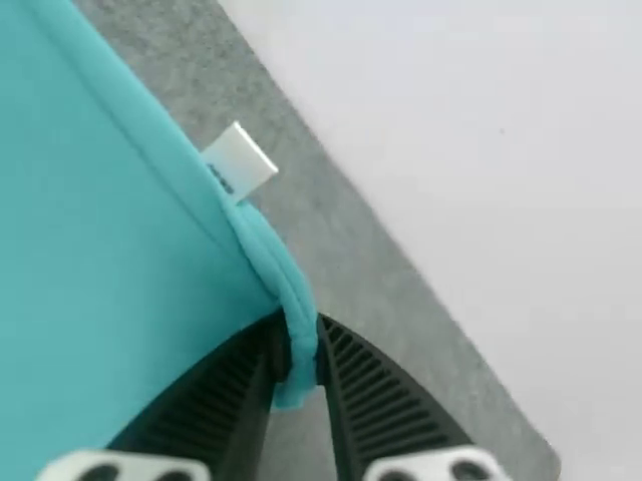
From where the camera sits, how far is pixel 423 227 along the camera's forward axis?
42.7 centimetres

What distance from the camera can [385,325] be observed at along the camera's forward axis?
0.382 meters

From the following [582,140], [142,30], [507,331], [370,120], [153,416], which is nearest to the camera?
[153,416]

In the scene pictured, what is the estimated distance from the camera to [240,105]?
12.78 inches

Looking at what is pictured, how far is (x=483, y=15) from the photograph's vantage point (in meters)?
0.320

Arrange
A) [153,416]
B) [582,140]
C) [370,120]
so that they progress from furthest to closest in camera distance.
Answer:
[370,120] → [582,140] → [153,416]

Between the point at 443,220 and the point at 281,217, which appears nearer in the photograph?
the point at 281,217

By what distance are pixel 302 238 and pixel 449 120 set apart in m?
0.154

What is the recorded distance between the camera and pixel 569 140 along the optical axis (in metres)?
0.336

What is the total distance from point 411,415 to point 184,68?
0.276 meters

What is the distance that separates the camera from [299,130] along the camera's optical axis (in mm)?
364

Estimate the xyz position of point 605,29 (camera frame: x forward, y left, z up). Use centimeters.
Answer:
(29.3, -17.8, 13.8)

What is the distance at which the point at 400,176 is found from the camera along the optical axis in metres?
0.409

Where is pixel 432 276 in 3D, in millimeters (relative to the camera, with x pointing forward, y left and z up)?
(452, -101, -35)

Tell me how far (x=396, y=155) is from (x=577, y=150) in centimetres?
14.0

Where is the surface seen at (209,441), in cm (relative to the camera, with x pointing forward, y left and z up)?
(8.2, 2.2, -3.6)

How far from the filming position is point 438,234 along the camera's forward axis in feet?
1.395

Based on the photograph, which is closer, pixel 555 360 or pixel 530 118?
pixel 530 118

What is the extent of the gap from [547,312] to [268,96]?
31.3 centimetres

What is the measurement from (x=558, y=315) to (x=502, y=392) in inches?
5.18

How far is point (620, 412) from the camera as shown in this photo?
443mm

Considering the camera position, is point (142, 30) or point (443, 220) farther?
point (443, 220)

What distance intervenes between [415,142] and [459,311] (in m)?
0.185
